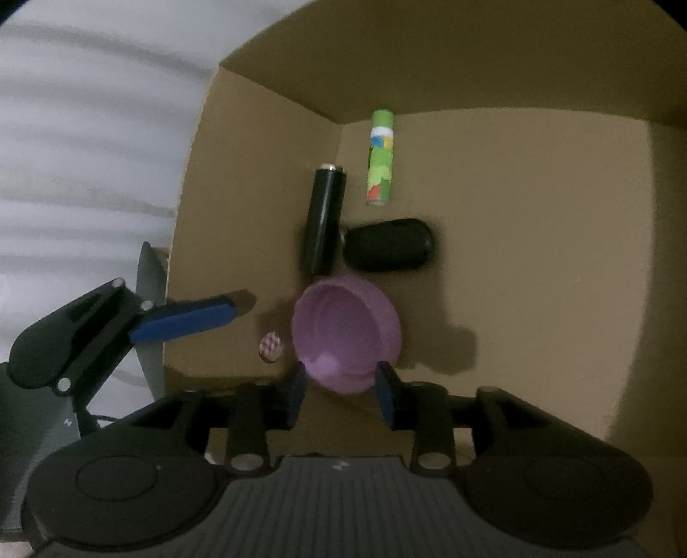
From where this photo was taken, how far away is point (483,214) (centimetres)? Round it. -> 16 cm.
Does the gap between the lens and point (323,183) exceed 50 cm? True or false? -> False.
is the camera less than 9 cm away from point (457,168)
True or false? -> False.
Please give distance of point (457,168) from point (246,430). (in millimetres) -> 172 mm.
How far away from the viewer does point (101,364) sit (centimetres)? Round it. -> 12 cm.
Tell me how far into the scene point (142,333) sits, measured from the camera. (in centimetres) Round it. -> 14 cm.
